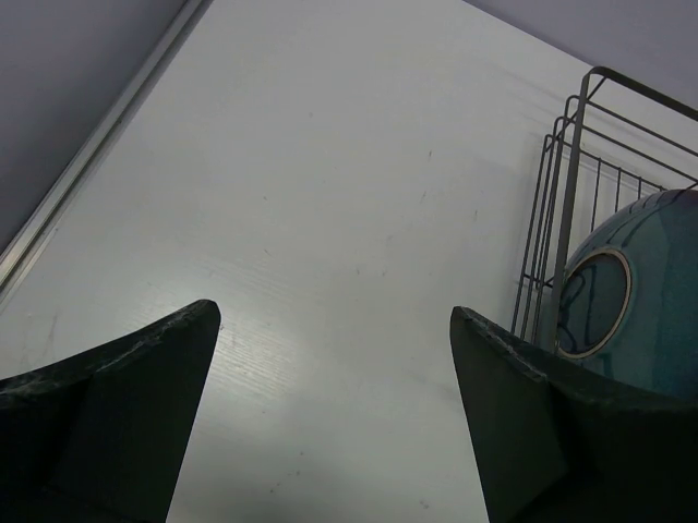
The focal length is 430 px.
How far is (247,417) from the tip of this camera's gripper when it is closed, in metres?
0.254

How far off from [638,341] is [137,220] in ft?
1.340

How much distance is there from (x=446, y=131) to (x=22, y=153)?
422mm

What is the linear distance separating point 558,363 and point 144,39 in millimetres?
511

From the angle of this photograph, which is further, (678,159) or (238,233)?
(678,159)

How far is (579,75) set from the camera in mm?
580

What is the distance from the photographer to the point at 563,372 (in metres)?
0.087

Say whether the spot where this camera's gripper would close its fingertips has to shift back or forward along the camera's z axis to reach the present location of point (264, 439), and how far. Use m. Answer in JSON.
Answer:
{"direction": "forward", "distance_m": 0.211}

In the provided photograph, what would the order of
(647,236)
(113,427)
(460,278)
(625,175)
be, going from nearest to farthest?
(113,427) → (647,236) → (460,278) → (625,175)

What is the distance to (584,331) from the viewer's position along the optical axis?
32.0cm

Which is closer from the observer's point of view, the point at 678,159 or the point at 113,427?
the point at 113,427

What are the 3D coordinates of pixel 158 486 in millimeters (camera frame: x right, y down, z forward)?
(-48, 56, 107)

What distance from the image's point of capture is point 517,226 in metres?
0.481

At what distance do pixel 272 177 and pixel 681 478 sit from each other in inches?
16.35

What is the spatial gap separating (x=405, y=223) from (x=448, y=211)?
0.054 meters

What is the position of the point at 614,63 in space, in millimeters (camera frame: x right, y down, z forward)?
(372, -283, 593)

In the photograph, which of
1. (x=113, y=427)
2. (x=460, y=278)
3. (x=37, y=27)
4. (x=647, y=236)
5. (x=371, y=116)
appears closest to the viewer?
(x=113, y=427)

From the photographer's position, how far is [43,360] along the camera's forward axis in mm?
341

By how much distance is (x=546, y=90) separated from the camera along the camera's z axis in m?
0.556

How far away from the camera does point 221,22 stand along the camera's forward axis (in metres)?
0.475

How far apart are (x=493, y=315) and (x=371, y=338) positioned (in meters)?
0.134

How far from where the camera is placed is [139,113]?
42.0cm

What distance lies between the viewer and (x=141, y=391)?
0.318ft

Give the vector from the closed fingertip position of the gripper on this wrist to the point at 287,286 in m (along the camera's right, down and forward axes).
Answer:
(-0.052, 0.003, 0.254)

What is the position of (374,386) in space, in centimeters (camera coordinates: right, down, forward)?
(2.3, 11.1, 39.4)

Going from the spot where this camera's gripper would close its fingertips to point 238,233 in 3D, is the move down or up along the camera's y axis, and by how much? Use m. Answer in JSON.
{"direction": "up", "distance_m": 0.047}
